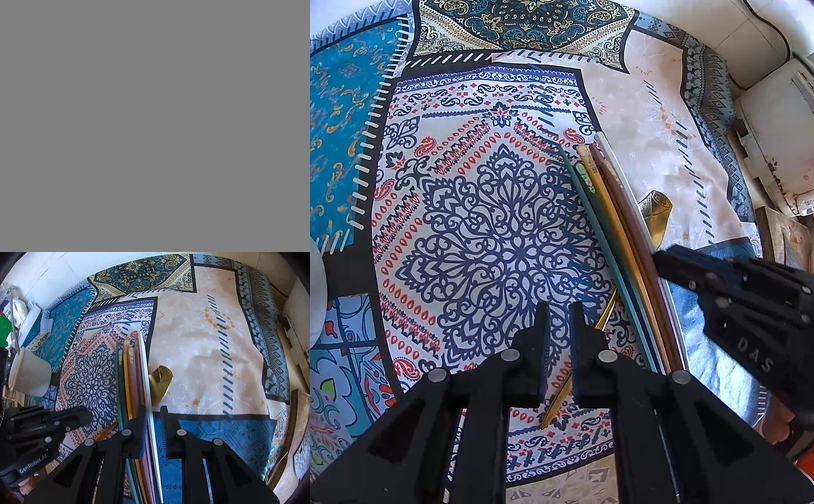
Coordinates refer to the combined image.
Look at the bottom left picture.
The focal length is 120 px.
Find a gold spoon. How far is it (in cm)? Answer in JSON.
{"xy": [162, 381], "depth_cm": 12.5}
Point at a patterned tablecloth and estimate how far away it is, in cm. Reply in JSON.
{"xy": [203, 353], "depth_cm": 13.8}
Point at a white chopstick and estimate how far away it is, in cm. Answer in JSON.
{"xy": [149, 399], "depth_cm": 12.3}
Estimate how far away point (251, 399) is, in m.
0.11
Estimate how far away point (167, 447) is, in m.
0.07
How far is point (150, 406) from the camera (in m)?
0.12
